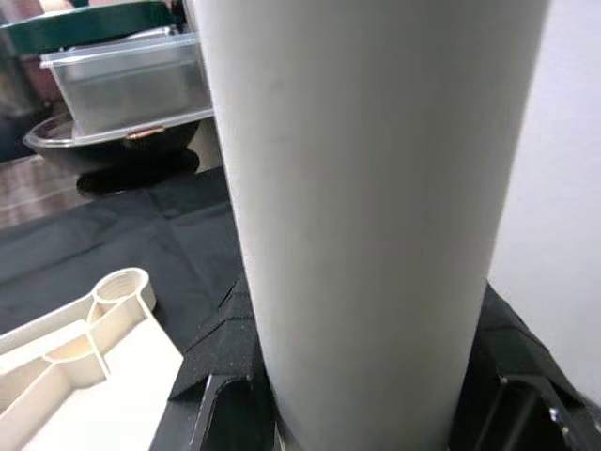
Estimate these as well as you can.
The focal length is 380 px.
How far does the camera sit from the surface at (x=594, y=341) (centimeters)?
Approximately 25.7 cm.

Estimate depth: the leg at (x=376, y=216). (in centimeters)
4.5 cm or so.

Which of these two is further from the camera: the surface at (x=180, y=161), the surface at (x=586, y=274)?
Looks like the surface at (x=180, y=161).

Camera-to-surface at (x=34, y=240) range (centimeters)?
It's roughly 46.4 cm from the lens.

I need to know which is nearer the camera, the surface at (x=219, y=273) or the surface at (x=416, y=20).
the surface at (x=416, y=20)

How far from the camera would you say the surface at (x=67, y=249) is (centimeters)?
43.4 cm or so.

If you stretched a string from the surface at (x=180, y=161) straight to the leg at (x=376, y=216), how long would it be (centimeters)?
About 68.3 cm.

